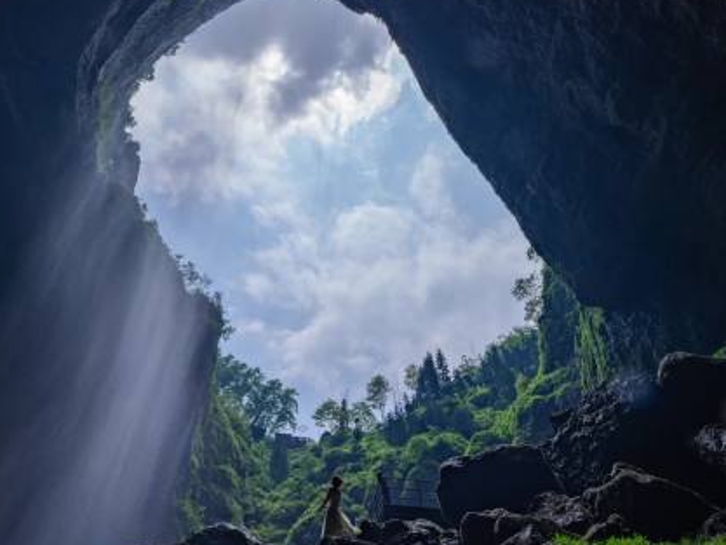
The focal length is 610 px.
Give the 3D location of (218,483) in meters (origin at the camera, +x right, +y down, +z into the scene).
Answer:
(-12.83, 18.57, 53.33)

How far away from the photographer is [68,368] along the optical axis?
99.1ft

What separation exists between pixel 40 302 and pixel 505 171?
22739 millimetres

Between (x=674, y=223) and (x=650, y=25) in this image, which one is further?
(x=674, y=223)

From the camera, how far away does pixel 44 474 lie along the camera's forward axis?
29.8m

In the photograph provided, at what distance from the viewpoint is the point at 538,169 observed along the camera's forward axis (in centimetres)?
2739

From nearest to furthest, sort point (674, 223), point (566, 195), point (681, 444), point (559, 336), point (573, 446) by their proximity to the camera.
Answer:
point (681, 444)
point (573, 446)
point (674, 223)
point (566, 195)
point (559, 336)

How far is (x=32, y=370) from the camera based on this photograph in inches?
1048

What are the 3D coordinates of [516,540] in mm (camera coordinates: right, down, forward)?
(2776, 4898, 11432)

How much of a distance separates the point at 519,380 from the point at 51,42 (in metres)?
64.9

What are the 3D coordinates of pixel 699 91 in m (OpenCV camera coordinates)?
(9.62, -5.22, 17.95)

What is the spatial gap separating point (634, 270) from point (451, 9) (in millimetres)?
13114

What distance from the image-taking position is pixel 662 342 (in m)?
25.5

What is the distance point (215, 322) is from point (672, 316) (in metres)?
36.8

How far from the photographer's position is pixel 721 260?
2077 centimetres

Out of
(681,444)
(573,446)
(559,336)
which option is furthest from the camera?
(559,336)

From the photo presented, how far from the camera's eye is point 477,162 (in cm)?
3175

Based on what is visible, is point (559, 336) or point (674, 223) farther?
point (559, 336)

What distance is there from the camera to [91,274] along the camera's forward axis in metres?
32.5

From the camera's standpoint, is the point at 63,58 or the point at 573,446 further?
the point at 63,58

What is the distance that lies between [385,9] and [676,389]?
21.5 meters

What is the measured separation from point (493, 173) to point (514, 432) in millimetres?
38378

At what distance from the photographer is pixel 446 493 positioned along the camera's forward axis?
16.8 m
